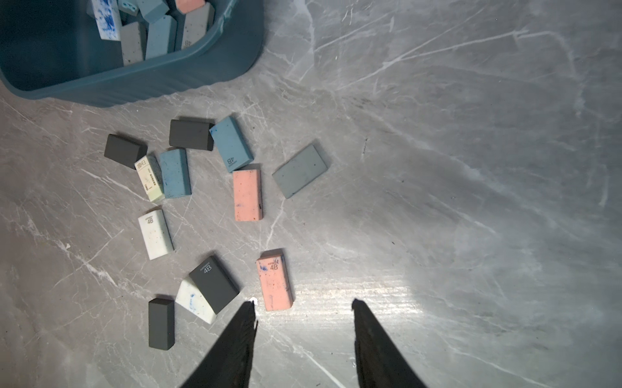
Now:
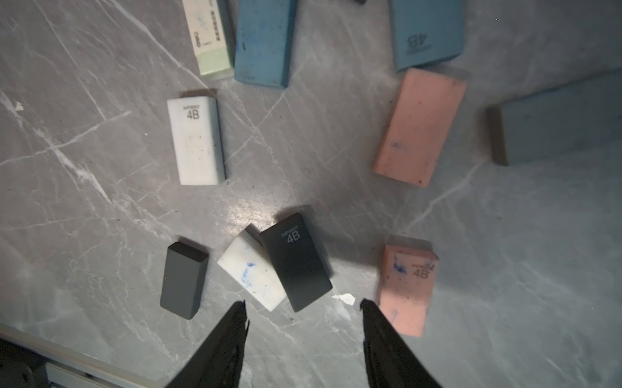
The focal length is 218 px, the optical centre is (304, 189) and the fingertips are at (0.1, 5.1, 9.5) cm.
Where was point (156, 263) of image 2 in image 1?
[145, 318]
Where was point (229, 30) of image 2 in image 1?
[160, 179]
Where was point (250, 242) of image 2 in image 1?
[189, 281]
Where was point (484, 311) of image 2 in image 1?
[322, 279]
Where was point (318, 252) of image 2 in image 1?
[227, 275]
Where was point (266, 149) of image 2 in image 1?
[190, 226]
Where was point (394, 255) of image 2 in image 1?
[258, 261]
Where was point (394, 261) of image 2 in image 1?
[259, 265]
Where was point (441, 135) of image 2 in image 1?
[254, 194]
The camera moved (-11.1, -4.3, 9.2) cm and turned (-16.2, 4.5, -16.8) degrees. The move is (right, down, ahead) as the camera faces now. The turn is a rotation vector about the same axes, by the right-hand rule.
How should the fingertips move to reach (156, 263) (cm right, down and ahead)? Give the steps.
Match in image 1: (145, 318)
Lens distortion: small, but non-square pixels can throw off triangulation
Depth by eye: about 15.6 cm
Right of the camera: about -10.5 cm
Down from the camera: about 5.0 cm
From the fingertips = (right, down, depth) - fingertips = (-10.5, 5.0, 15.6) - (0.1, 5.1, 9.5) = (-10.6, -0.1, 6.1) cm
Between the fingers? no
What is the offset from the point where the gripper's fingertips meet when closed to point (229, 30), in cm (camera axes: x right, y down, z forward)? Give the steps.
Match in image 1: (160, 179)
Lens distortion: small
With the camera's turn undone = (160, 179) rotated by (16.2, -4.5, 16.8) degrees = (140, 61)
Shift in x = 140 - 229 = -89 px
Pixels from centre = 140 - 304 = -164 px
Depth = (focal length * move right - pixels from centre * move ahead) / shift = (218 * (-11.1) - (-164) * 9.2) / (-89) = (-2419.8 - (-1508.8)) / (-89) = -911 / (-89) = 10.2 cm
Right of the camera: about -3.5 cm
Down from the camera: about -6.9 cm
From the fingertips = (right, down, depth) - fingertips = (-3.5, -6.9, 10.2) - (0.1, 5.1, 9.5) = (-3.6, -12.0, 0.7) cm
Between the fingers? no
